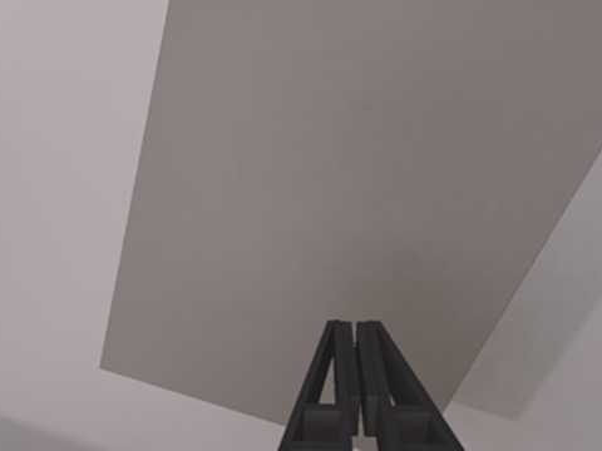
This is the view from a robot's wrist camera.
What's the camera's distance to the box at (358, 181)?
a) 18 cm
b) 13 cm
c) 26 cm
a) 18 cm
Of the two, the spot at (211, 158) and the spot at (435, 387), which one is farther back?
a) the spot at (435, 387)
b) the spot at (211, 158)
a) the spot at (435, 387)
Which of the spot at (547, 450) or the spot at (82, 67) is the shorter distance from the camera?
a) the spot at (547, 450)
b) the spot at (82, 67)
b) the spot at (82, 67)
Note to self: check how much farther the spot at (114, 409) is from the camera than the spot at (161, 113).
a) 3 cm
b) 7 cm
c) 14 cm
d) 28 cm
c) 14 cm
